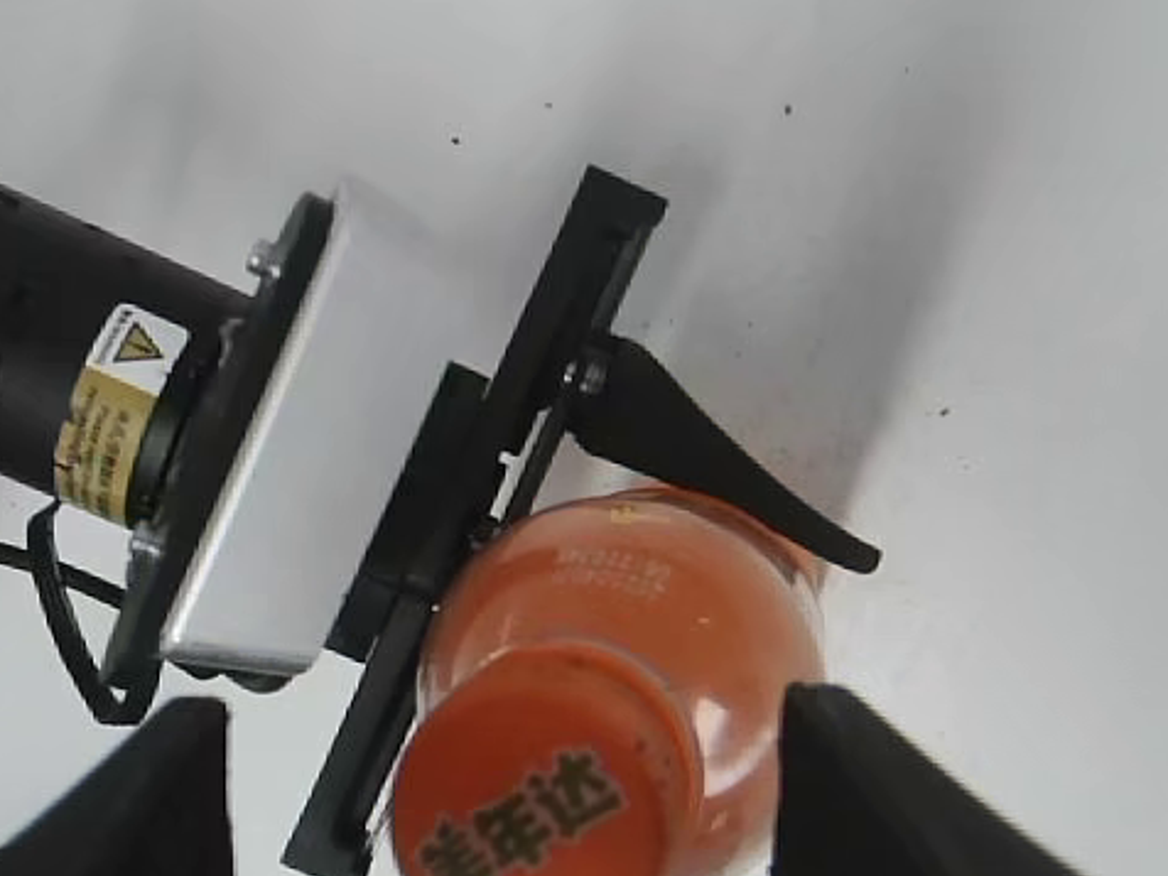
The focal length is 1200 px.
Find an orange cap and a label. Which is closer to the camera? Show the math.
Orange cap: at (548, 793), depth ~ 11.5 cm
Label: at (138, 347), depth ~ 22.8 cm
Compare the depths: 11.5 < 22.8
Answer: orange cap
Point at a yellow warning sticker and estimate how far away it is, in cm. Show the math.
Position in the image: (106, 420)
Opposite edges: (59, 433), (135, 452)
Size in the image = sqrt((135 - 59)**2 + (452 - 433)**2) = 78 px
Real size ~ 1.5 cm
Depth = focal length * real size / size in the image = 1200 * 1.5 / 78 = 23.1 cm
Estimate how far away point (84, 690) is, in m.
0.303
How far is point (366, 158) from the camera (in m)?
0.369
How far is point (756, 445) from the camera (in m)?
0.347
